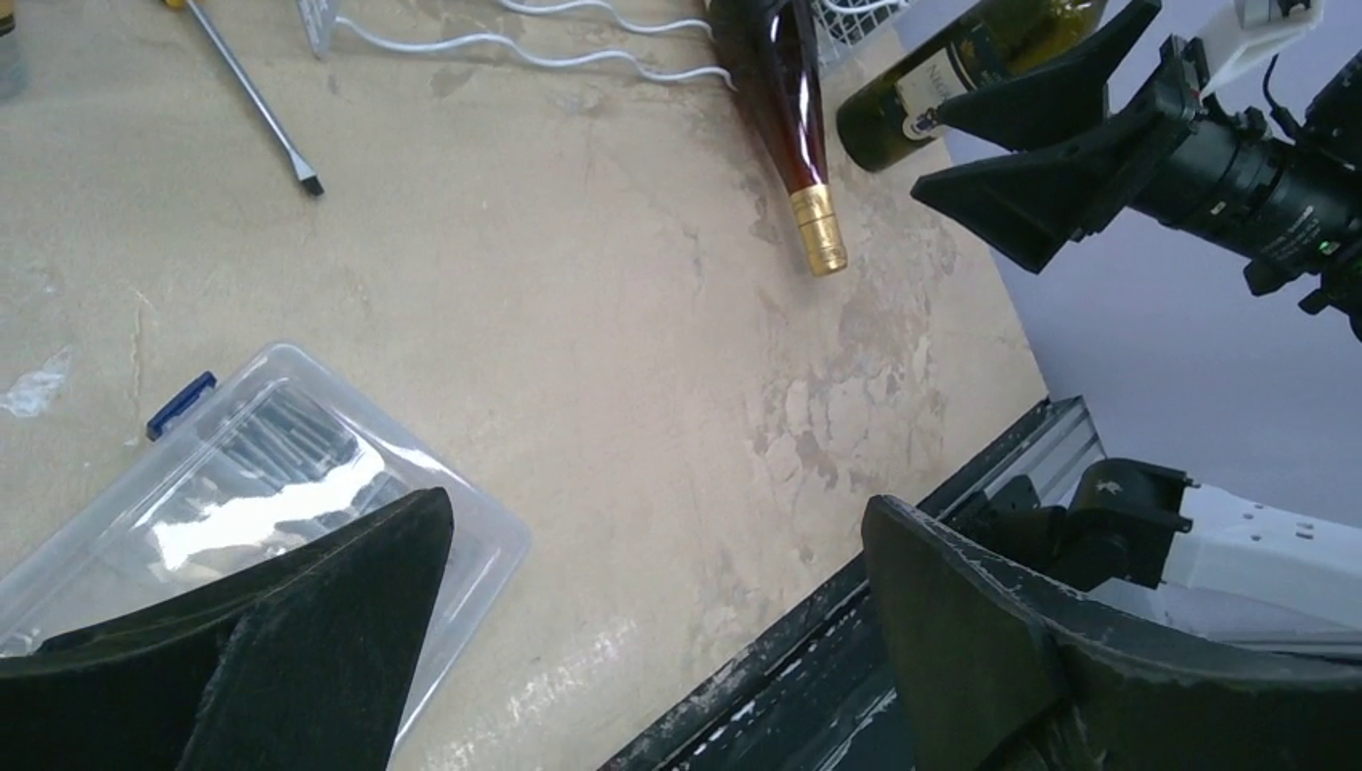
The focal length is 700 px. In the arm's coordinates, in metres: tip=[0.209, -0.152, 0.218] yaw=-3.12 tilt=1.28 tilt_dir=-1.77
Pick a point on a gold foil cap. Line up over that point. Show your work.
Gold foil cap: pixel (815, 217)
Going straight down, the gripper lands at: (387, 580)
Gap right in the image: about 0.247 m
Gap up in the image: about 0.270 m
Image right, in the arm's axes = (cos(yaw), sin(yaw)) = (cos(-3.12), sin(-3.12)) = (-1.000, -0.022)
Image up, in the arm's axes = (-sin(yaw), cos(yaw)) = (0.022, -1.000)
Move = gap right * image right + gap up * image up = 0.247 * (-1.000, -0.022) + 0.270 * (0.022, -1.000) = (-0.241, -0.275) m
Goal = tip + move = (0.209, -0.152) + (-0.241, -0.275) = (-0.032, -0.427) m
Distance to move = sqrt((-0.241)^2 + (-0.275)^2) = 0.366 m
Lined up before the move (within 0.02 m)? 0.366 >= 0.02, so no
